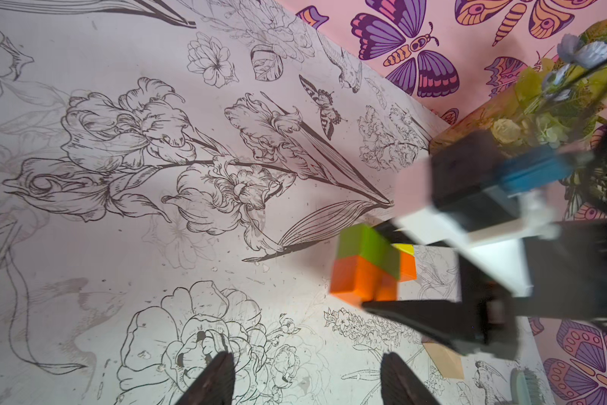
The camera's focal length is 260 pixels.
<question>The green brick at pixel (361, 241), left of the hand or right of it?</question>
<answer>right</answer>
<question>What distance lies between the orange brick at pixel (356, 274) and the tips of the gripper, in cm? A rough figure will do. Just the number.</question>
<answer>12</answer>
<question>How far is the green brick at pixel (361, 241) in front of your fingers, counting only the direction they point, in cm? A rough figure will do. Just the number.</question>
<answer>13</answer>
